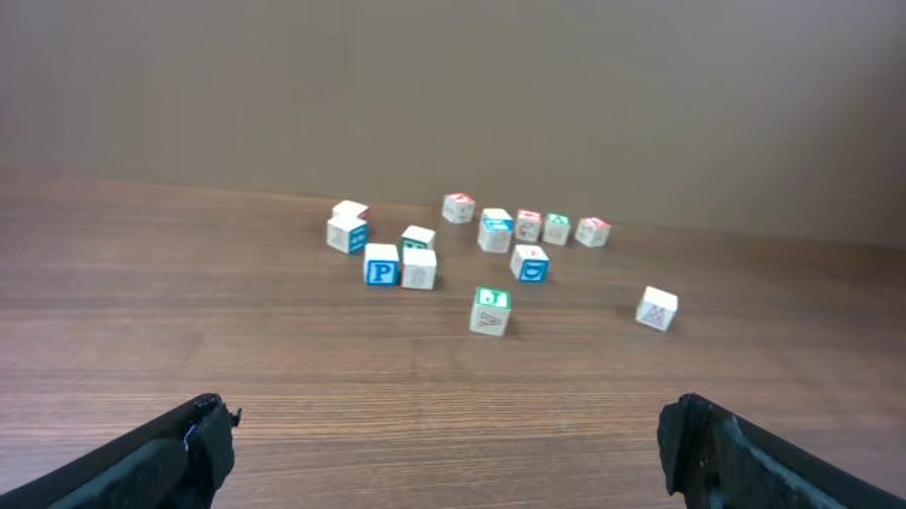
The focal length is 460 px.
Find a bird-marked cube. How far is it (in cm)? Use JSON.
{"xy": [491, 304], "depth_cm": 40.0}
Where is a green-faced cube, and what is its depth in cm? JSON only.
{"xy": [555, 235], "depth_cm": 59.8}
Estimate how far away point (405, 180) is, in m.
0.616
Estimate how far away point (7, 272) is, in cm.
37.1
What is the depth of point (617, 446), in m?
0.324
